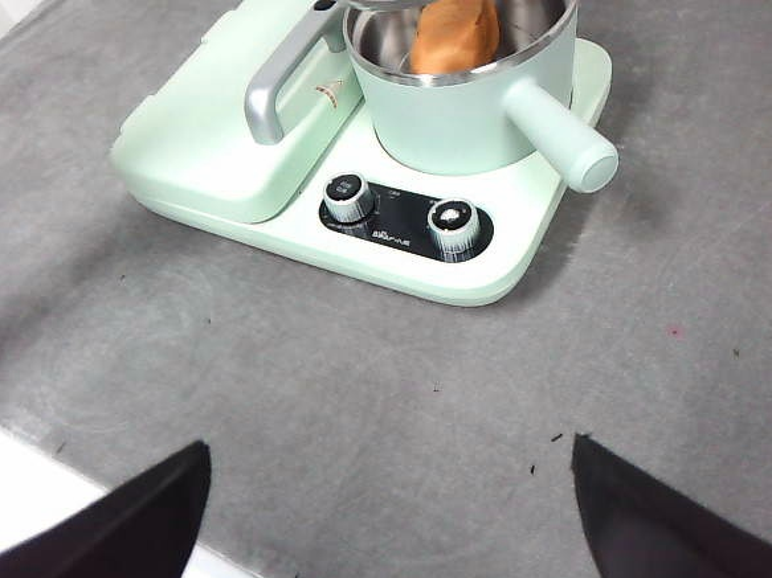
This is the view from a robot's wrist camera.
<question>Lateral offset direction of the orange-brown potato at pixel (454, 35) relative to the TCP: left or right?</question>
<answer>right</answer>
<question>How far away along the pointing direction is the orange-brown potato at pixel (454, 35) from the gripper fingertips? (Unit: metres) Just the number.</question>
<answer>0.330</answer>
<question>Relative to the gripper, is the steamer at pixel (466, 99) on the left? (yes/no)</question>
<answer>No</answer>
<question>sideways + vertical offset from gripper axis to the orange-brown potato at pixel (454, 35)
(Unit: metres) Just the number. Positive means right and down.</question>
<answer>0.042, -0.102</answer>
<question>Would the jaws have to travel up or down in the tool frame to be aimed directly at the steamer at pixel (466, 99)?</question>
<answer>up</answer>
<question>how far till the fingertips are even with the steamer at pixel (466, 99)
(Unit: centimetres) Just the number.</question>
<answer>29.6</answer>
